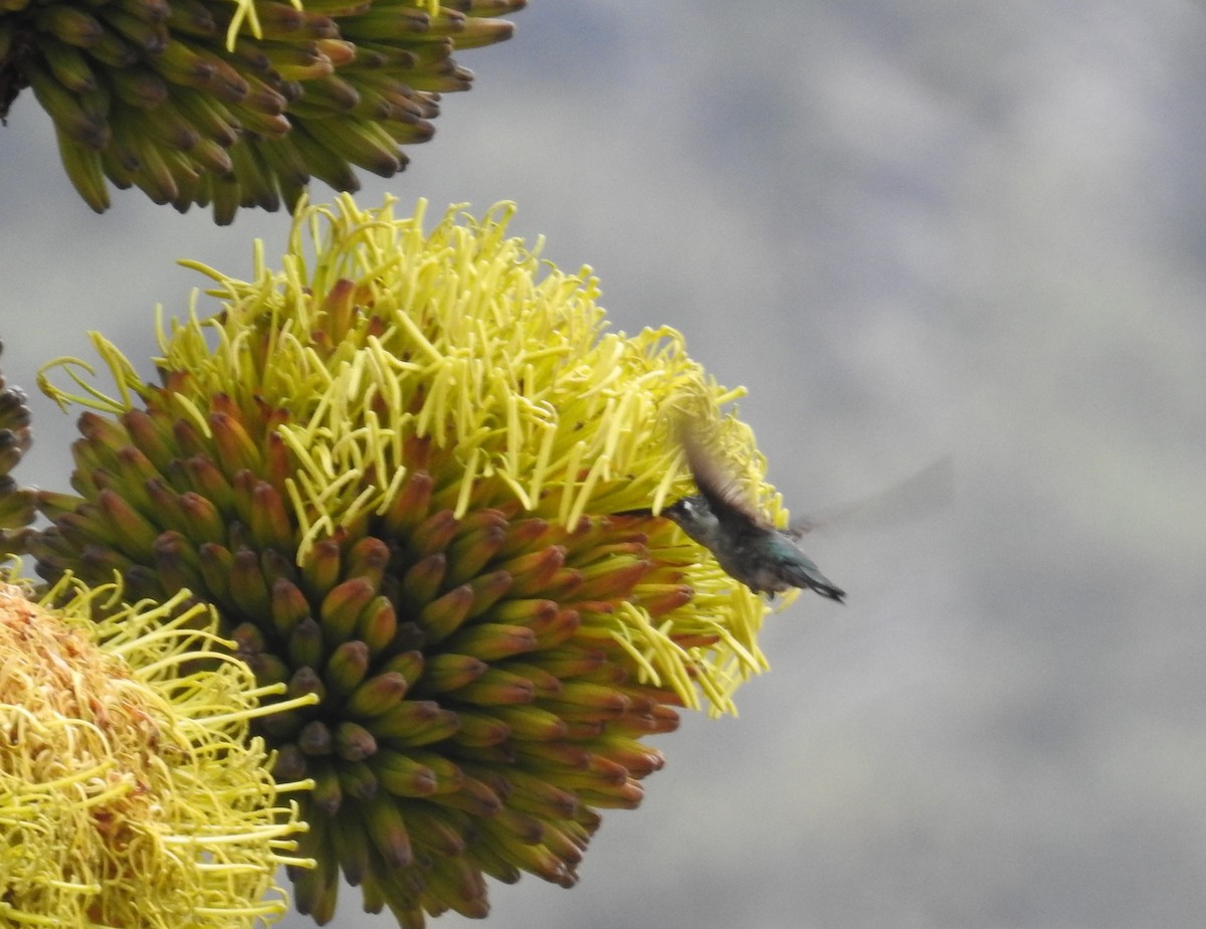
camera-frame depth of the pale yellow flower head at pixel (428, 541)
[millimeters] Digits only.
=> 1212
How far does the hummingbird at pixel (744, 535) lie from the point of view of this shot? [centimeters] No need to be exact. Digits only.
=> 126
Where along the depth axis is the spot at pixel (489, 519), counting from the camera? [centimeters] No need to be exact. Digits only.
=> 121
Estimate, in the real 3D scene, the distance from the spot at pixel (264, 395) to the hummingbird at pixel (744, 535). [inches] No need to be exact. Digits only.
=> 8
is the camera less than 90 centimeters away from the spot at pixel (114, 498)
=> No
